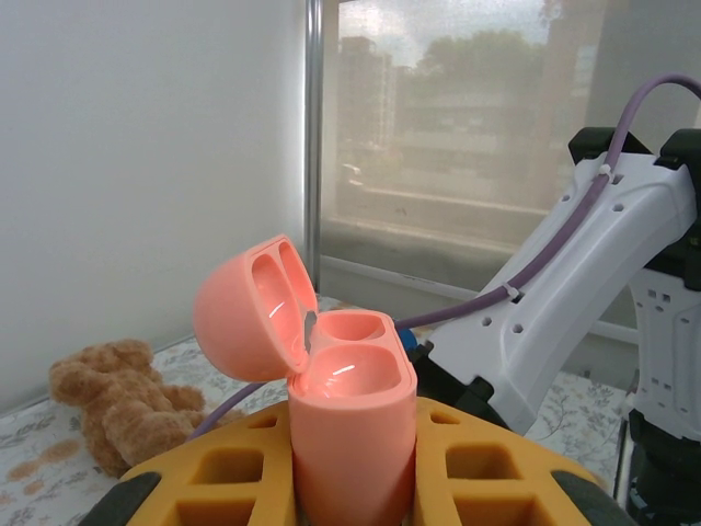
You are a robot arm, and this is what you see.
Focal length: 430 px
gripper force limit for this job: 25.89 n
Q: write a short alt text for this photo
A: a gripper holds an open pink case near a window, with a fuzzy brown toy and a white robot arm behind it.
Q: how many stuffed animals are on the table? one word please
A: one
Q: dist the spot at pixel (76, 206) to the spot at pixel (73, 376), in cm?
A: 30.5
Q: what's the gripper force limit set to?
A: the gripper force limit is 25.89 n.
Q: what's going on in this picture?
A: yellow gripper fingers are holding a pink case with its lid flipped open, above a patterned tabletop with a fluffy brown toy and a white robot arm in the background.
